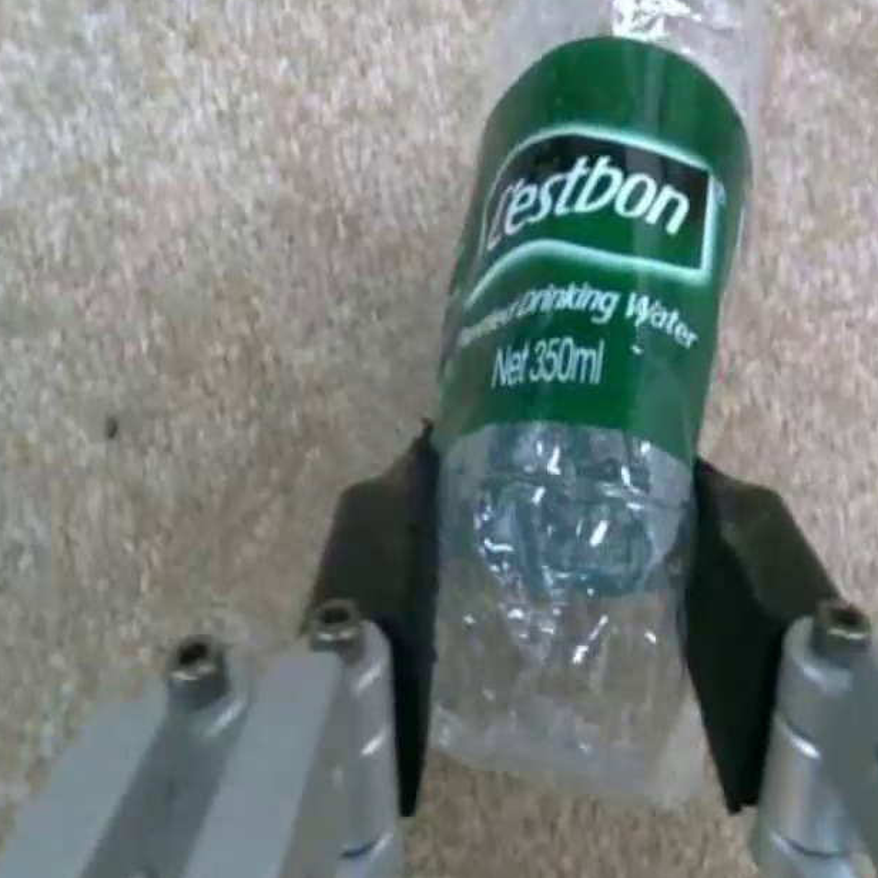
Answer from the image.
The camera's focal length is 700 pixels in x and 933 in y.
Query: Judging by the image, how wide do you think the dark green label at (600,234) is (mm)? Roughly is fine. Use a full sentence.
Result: The physical width of the dark green label at (600,234) comes out to 46 millimetres.
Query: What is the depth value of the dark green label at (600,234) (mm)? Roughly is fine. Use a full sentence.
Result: As far as I can tell, the dark green label at (600,234) is 110 millimetres from the camera.
